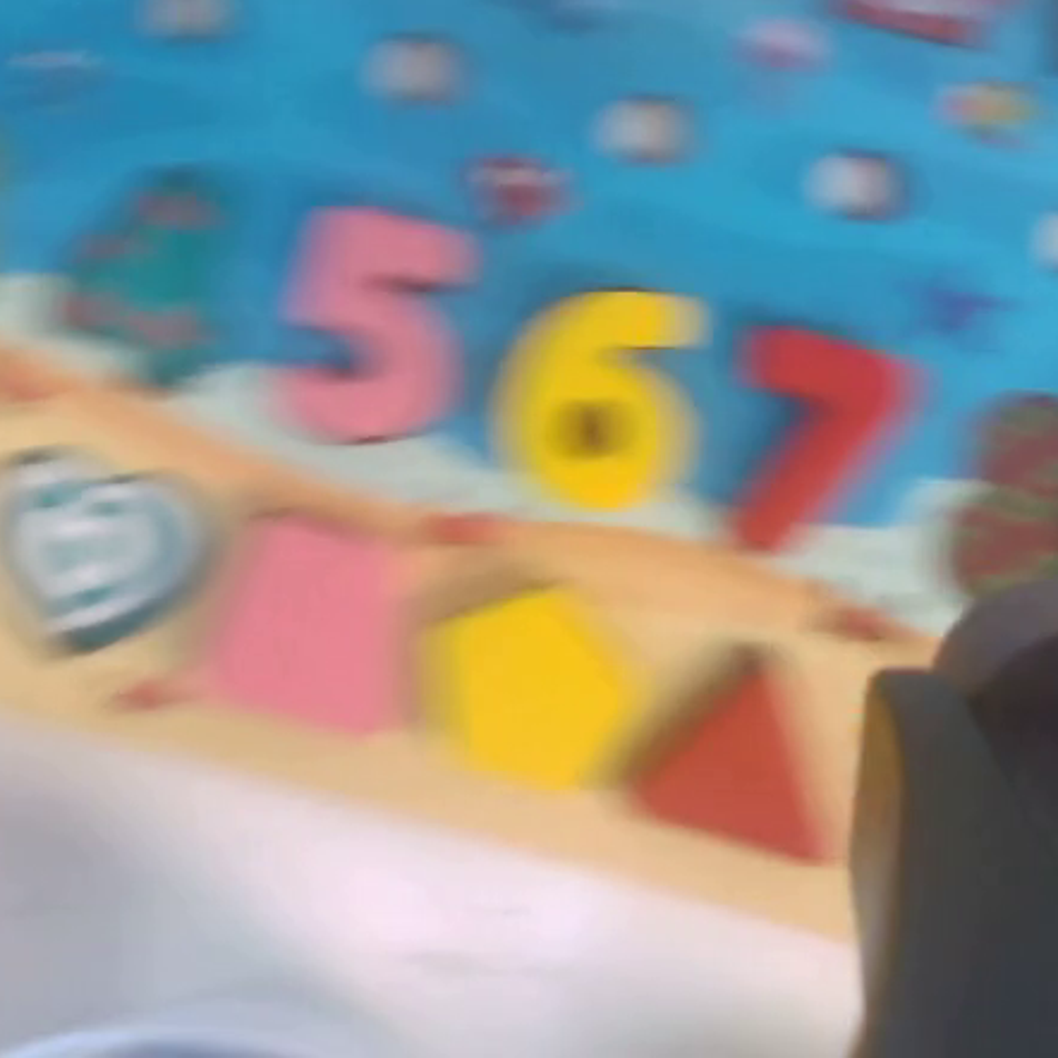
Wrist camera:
| object width the teal heart located at column 104, row 554 | 35 millimetres |
